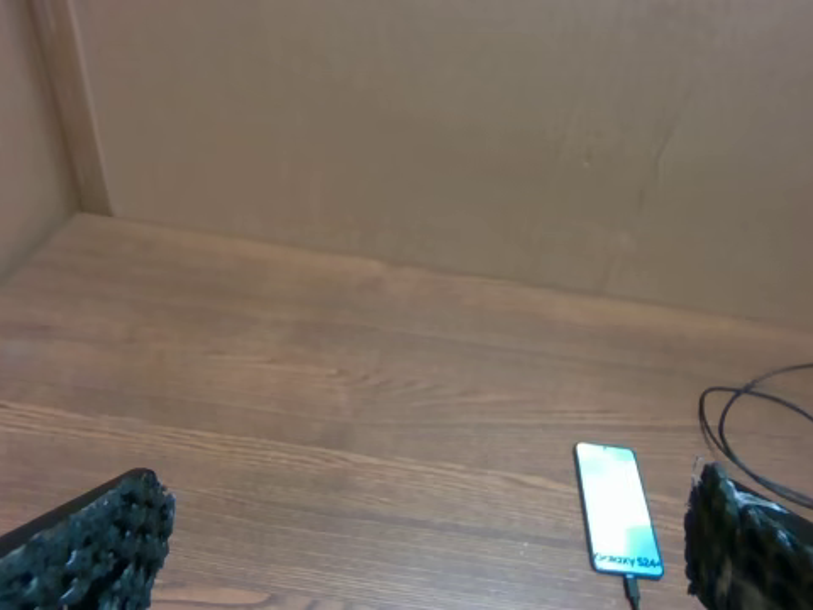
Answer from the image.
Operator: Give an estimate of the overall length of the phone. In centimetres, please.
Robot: Measured end to end, the phone is approximately 15.2 centimetres.
